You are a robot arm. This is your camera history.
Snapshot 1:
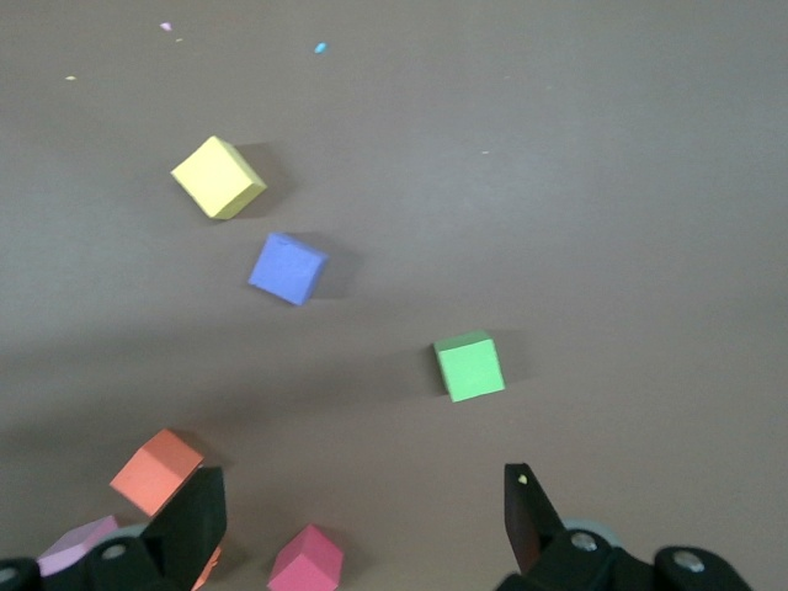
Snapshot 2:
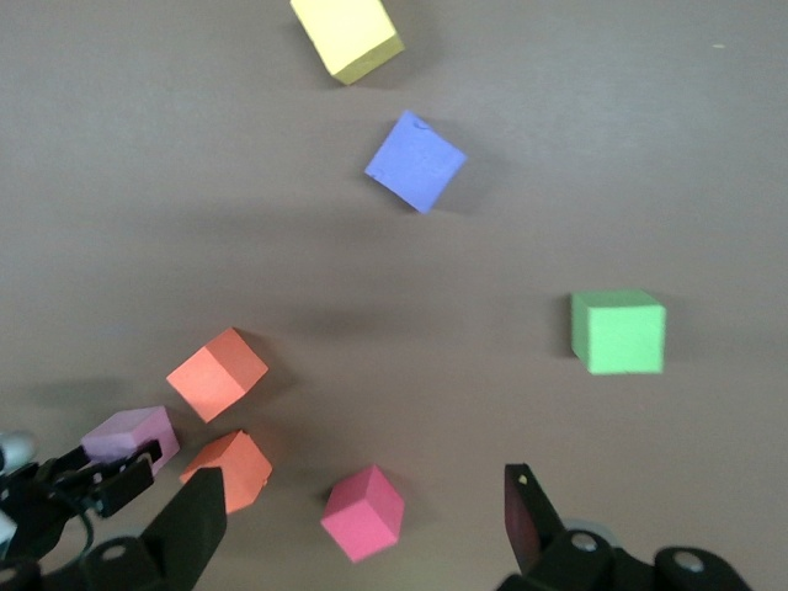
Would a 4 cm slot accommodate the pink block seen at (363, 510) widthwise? no
